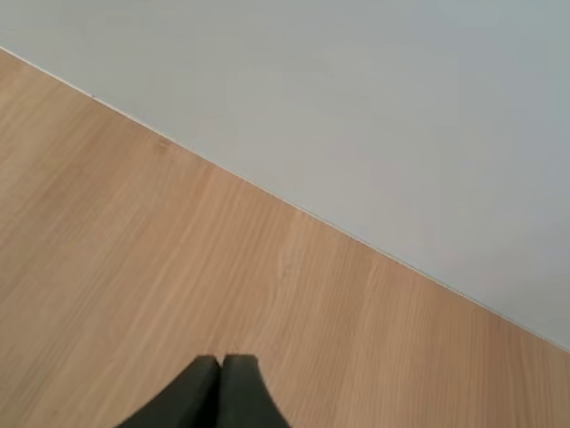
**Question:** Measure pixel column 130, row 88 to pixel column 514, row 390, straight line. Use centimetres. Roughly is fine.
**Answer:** 43 cm

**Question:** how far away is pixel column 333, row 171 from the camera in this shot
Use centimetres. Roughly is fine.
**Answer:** 45 cm

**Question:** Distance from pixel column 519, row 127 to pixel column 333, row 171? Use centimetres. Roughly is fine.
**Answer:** 15 cm

